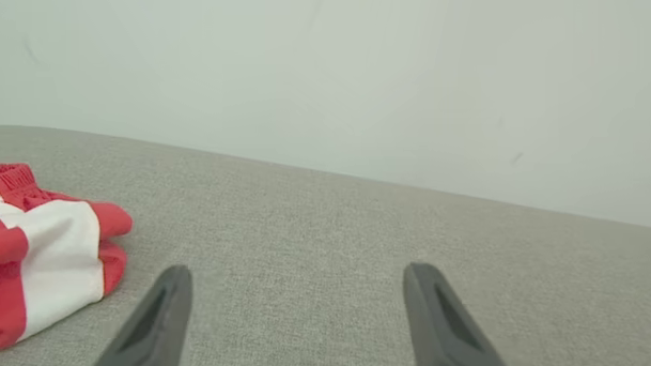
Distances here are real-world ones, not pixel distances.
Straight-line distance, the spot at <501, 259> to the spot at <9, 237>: 29.7 centimeters.
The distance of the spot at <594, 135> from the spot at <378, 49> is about 27.3 centimeters.
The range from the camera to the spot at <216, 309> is 25.5 centimeters.
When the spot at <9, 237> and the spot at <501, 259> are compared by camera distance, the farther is the spot at <501, 259>.
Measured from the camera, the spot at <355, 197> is 41.4 centimeters away.
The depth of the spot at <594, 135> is 63.4 centimeters.
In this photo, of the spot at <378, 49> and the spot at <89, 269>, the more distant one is the spot at <378, 49>.
